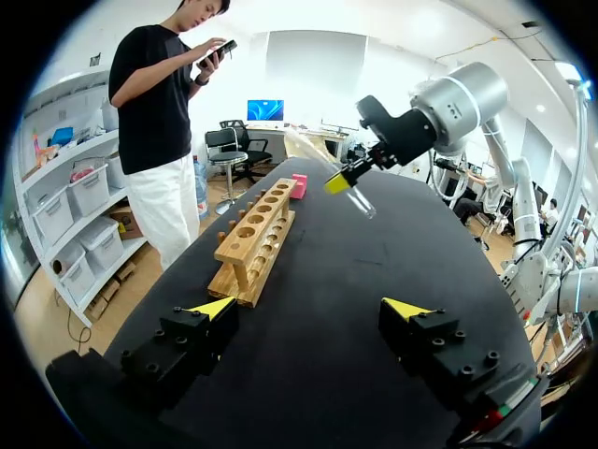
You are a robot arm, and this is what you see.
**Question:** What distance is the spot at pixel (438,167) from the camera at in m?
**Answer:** Estimated at 2.25 meters.

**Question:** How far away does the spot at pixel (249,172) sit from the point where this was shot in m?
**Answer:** 2.54 meters or so.

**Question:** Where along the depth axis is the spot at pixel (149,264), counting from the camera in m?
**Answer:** The camera is 1.14 meters from the spot at pixel (149,264).

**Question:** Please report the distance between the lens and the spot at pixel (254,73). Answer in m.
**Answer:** 2.28 meters or so.

